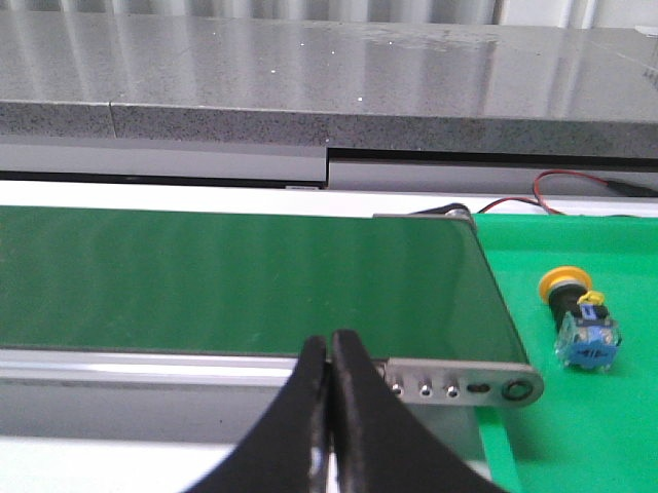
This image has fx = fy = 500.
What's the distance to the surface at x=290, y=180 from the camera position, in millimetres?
approx. 586 millimetres
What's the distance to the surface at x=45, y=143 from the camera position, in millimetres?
approx. 548 millimetres
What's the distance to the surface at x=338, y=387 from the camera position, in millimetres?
approx. 89 millimetres
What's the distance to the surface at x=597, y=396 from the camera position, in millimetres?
approx. 325 millimetres
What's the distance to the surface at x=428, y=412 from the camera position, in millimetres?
approx. 310 millimetres
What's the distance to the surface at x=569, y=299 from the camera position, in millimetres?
approx. 357 millimetres
